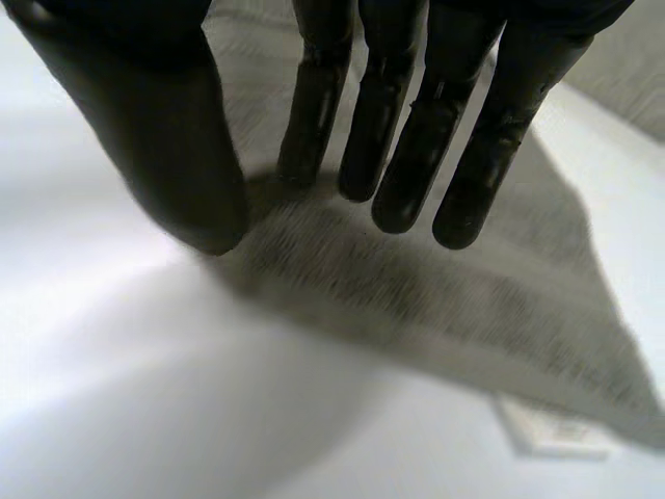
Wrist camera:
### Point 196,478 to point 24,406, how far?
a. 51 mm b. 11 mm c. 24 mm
a. 51 mm

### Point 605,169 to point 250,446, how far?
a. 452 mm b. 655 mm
a. 452 mm

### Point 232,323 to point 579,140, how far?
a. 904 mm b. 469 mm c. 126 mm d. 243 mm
b. 469 mm

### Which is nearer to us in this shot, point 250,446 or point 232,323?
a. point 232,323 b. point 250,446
b. point 250,446

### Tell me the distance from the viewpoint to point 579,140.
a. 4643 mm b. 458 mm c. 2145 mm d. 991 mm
b. 458 mm

